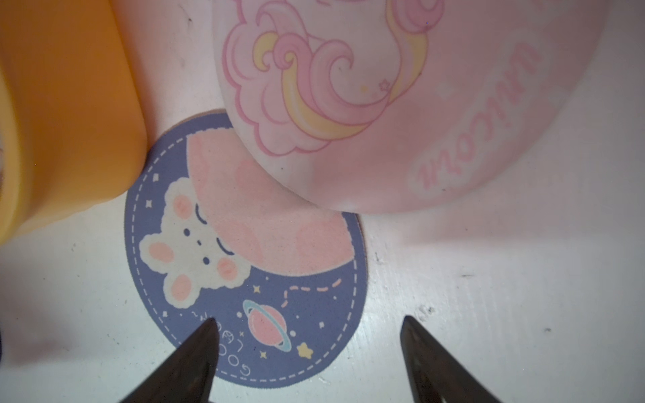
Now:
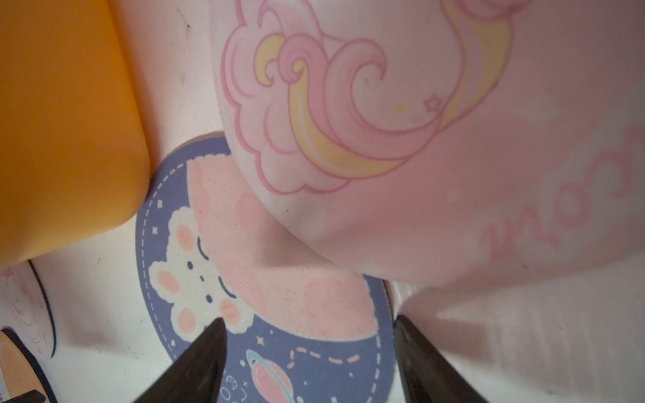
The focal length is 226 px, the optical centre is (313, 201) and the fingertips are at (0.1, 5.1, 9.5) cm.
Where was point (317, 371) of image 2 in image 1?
[307, 303]
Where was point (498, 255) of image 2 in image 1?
[428, 184]
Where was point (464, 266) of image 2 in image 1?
[409, 196]
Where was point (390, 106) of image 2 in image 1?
[356, 88]
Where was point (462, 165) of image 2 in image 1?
[404, 126]
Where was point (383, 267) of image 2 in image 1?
[356, 204]
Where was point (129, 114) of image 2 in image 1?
[131, 93]
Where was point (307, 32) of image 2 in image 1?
[296, 32]
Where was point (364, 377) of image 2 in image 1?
[345, 296]
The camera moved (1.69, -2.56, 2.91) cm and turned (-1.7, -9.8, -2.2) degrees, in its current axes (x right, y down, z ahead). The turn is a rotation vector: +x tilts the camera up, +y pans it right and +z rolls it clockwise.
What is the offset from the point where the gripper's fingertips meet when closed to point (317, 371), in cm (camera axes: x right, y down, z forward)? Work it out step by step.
Same point in image 1: (307, 303)
Lens distortion: small
Without the rotation = (307, 303) rotated by (1.7, 9.8, 2.2) degrees = (342, 296)
Parallax in y = 296 - 371 = -75 px
Pixels from centre = 296 - 201 = 95 px
Depth = (focal length × move down - pixels from centre × move ahead) / parallax = (226 × (-2.56) - 95 × 2.91) / (-75) = (-578.56 - 276.45) / (-75) = -855.01 / (-75) = 11.4 cm
Right of the camera ≈ 0.2 cm
Down from the camera ≈ 8.0 cm
Offset = (right, down, depth) - fingertips = (0.2, 8.0, 11.4) - (0.1, 5.1, 9.5) = (0.1, 2.9, 1.9) cm
Would the fingertips close on that exact spot? no
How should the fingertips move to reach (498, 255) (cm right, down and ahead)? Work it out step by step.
Same point in image 1: (428, 184)
Lens distortion: small
Without the rotation = (428, 184) rotated by (1.7, 9.8, 2.2) degrees = (483, 181)
Parallax in y = 181 - 255 = -74 px
Pixels from centre = 181 - 201 = -20 px
Depth = (focal length × move down - pixels from centre × move ahead) / parallax = (226 × (-2.56) - (-20) × 2.91) / (-74) = (-578.56 - (-58.2)) / (-74) = -520.36 / (-74) = 7.0 cm
Right of the camera = (x - centre x) × depth / focal length = (498 - 313) × 7.0 / 226 = 5.7 cm
Down from the camera = (y - centre y) × depth / focal length = (255 - 201) × 7.0 / 226 = 1.7 cm
Offset = (right, down, depth) - fingertips = (5.7, 1.7, 7.0) - (0.1, 5.1, 9.5) = (5.6, -3.4, -2.5) cm
Would the fingertips close on that exact spot? no
